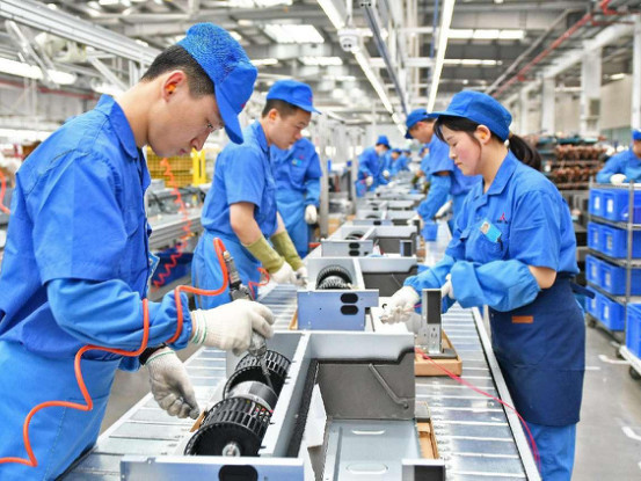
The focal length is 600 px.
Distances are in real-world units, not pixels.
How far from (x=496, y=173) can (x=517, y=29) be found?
31.9 ft

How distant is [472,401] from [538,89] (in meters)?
16.9

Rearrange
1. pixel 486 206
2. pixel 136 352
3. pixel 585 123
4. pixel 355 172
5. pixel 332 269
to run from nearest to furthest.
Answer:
1. pixel 136 352
2. pixel 486 206
3. pixel 332 269
4. pixel 355 172
5. pixel 585 123

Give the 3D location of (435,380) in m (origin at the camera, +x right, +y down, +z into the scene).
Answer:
(0.40, 0.49, 2.06)

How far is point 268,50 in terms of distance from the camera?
40.4 feet

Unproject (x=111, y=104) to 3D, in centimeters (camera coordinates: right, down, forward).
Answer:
(-45, -29, 129)

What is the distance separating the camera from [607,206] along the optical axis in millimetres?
5269

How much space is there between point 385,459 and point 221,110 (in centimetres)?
93

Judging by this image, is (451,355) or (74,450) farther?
(451,355)

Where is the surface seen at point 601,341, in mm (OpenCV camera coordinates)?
(2580, 927, 5472)

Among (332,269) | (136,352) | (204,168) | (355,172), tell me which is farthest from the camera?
(355,172)

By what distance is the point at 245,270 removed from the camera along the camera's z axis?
292 cm

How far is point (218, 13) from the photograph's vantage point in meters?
8.95

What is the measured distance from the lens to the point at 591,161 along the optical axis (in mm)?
9081

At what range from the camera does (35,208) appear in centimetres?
113

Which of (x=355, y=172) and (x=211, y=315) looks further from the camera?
(x=355, y=172)

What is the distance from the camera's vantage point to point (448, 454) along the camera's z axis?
153cm

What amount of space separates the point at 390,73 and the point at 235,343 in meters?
5.37

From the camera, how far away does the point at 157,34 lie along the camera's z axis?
1000 centimetres

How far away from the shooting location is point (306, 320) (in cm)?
205

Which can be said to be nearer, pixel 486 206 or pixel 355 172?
pixel 486 206

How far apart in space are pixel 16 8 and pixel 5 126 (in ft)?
27.4

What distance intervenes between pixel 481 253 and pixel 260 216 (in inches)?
49.5
